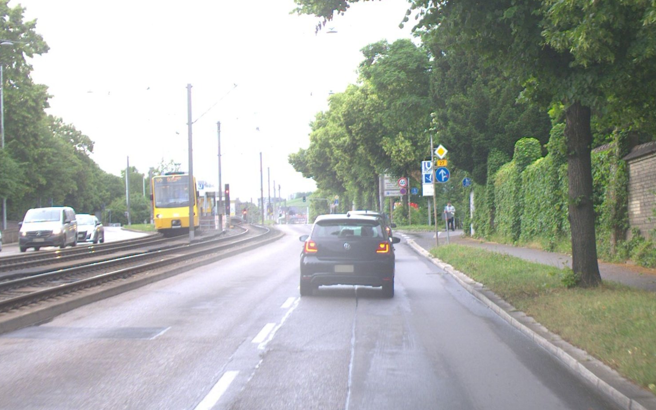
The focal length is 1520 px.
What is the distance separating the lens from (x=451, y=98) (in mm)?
64791

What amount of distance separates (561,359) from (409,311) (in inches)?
259

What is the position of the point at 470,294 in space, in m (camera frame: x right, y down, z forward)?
(2.43, 1.51, 25.88)

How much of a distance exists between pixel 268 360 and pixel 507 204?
4593cm

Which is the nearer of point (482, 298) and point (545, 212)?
point (482, 298)

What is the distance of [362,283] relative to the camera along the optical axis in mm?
25394

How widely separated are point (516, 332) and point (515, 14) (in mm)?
5475

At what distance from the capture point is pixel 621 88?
2617 cm

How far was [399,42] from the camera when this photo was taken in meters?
74.4

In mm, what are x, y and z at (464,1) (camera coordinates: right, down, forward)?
(1986, -2949, 22205)

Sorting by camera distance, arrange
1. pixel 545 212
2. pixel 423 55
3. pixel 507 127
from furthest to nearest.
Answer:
pixel 423 55 > pixel 507 127 > pixel 545 212

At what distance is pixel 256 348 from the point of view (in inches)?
621

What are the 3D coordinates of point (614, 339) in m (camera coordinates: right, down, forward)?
(2.80, 1.30, 14.81)

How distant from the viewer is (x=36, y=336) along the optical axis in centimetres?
1704

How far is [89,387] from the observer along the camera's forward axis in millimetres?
12473

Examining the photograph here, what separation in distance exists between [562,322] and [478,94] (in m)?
44.1

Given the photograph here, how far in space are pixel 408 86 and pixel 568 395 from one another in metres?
67.4

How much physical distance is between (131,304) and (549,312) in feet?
20.9

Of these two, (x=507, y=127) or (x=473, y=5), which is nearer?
(x=473, y=5)

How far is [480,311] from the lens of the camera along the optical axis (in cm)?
2155

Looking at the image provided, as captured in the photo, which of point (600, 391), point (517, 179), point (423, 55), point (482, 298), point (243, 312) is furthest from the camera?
point (423, 55)

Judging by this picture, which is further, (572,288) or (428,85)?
(428,85)

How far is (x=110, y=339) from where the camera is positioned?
655 inches
